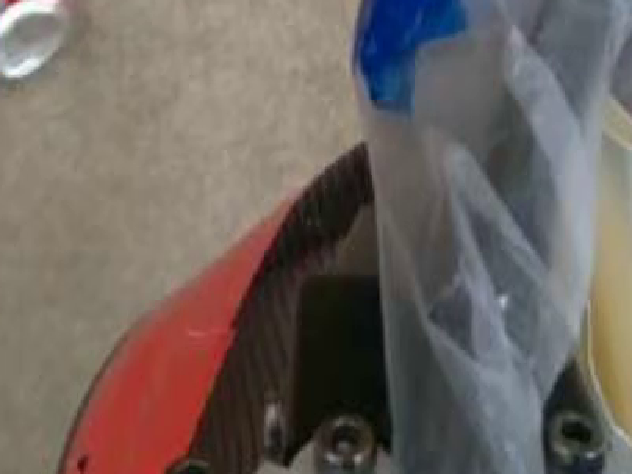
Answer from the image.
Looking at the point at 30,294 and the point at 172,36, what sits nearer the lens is the point at 30,294.
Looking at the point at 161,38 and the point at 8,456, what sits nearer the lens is the point at 8,456.
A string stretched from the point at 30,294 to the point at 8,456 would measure 7.2 centimeters.
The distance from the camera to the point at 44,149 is 48.2 centimeters.
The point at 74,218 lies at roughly 47.6 centimeters from the camera.
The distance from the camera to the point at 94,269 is 47.2 centimeters.
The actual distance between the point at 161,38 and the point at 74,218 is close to 12.3 centimeters.
